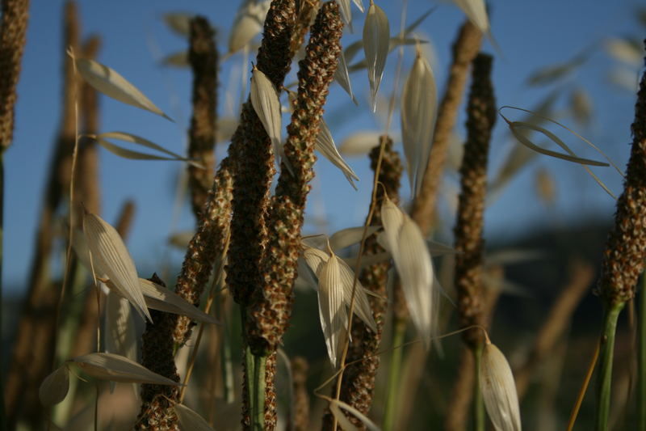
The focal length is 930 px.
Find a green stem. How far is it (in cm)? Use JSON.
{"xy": [607, 364], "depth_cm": 15.7}
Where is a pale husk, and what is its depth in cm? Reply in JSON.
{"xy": [417, 119], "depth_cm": 15.1}
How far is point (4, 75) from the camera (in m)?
0.19
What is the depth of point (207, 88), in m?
0.21
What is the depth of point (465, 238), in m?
0.21
